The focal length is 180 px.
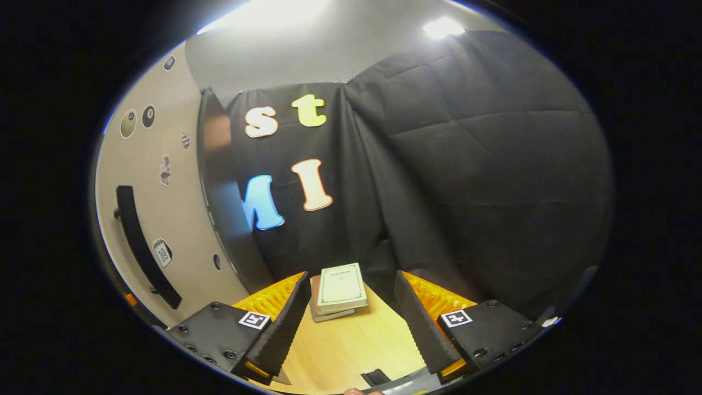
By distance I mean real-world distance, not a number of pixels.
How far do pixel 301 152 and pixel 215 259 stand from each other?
0.77 m

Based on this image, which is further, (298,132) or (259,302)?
(298,132)

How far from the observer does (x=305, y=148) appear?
3.002 feet

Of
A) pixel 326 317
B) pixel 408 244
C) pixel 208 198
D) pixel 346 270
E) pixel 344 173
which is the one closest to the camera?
pixel 208 198

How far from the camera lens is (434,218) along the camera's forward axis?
704mm

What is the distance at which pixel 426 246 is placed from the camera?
0.73 metres

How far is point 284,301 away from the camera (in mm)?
94

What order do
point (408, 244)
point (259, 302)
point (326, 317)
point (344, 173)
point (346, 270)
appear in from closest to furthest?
point (259, 302)
point (326, 317)
point (346, 270)
point (408, 244)
point (344, 173)

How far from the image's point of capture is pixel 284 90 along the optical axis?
0.85m

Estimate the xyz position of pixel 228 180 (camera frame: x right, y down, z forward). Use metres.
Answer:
(-0.415, -0.082, 0.481)

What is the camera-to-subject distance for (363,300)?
0.47m

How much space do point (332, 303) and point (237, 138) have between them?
94.8cm

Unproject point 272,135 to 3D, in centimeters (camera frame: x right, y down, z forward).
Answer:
(-43.9, -41.6, 83.4)

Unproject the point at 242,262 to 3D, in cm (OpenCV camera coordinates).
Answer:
(-31.0, 19.5, 39.8)

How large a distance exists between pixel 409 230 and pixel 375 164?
396 mm

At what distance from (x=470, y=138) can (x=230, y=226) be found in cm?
83.6

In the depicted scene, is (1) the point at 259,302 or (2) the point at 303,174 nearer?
(1) the point at 259,302

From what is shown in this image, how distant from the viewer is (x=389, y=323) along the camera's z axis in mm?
430

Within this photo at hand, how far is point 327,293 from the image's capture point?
1.748 feet

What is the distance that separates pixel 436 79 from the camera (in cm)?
48.8

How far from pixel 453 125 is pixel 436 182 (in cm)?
26.7

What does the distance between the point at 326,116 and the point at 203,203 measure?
2.978 feet

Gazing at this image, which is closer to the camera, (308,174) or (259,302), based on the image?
(259,302)
